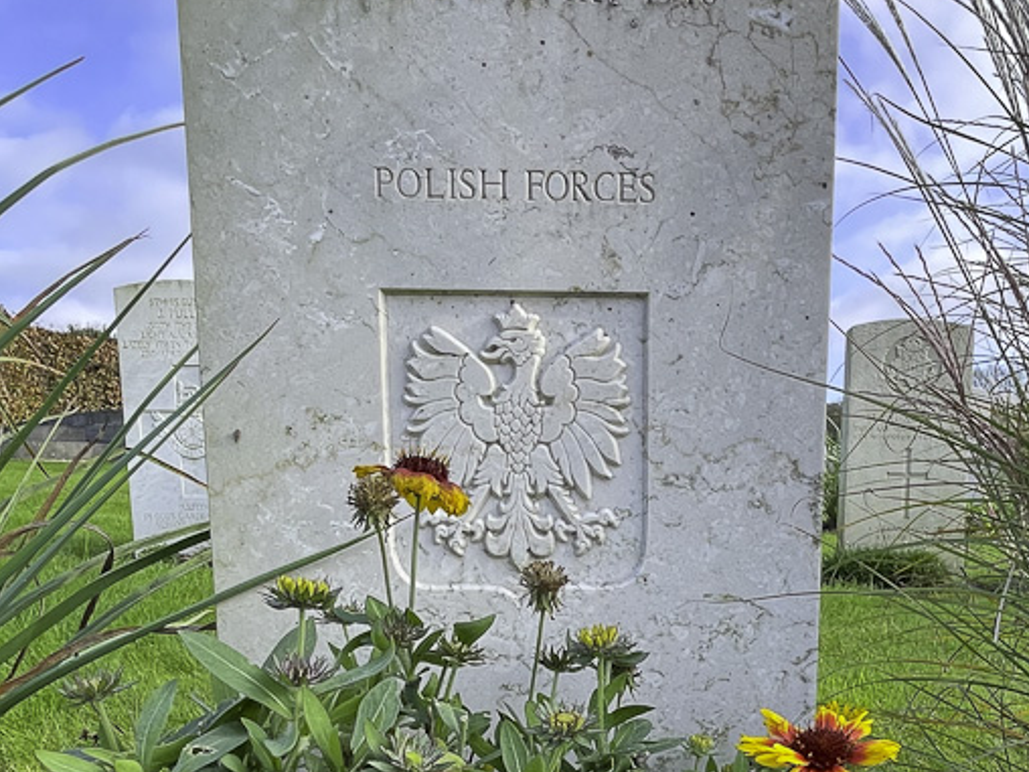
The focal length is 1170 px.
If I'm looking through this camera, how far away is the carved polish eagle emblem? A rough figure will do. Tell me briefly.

I'd estimate 75 centimeters.

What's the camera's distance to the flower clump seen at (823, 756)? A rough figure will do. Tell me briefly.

49 centimeters, roughly.

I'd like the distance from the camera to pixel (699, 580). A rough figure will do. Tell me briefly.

76 centimeters.

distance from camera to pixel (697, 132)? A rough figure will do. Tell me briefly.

The camera is 72 centimeters from pixel (697, 132).

